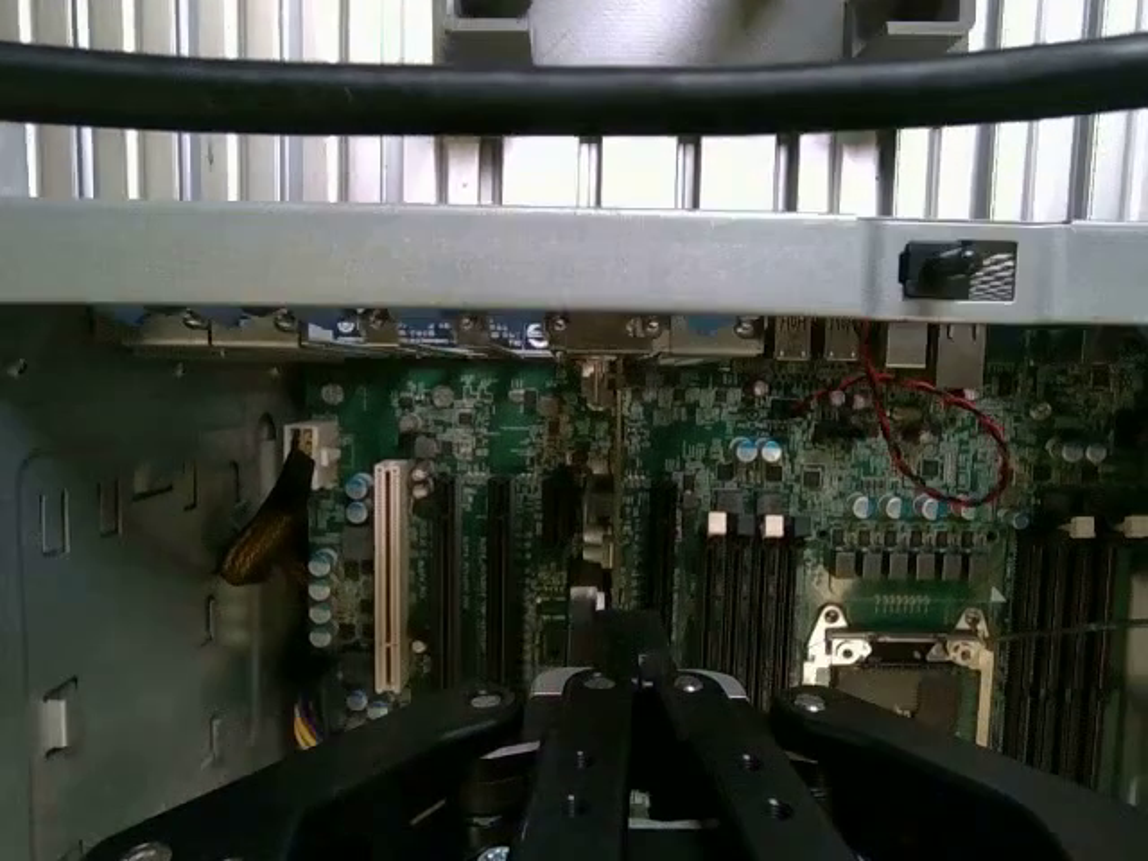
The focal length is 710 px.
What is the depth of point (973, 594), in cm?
27.3
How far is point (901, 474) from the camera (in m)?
0.270
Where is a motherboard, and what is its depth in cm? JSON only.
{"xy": [504, 494], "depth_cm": 26.6}
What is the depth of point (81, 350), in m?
0.152
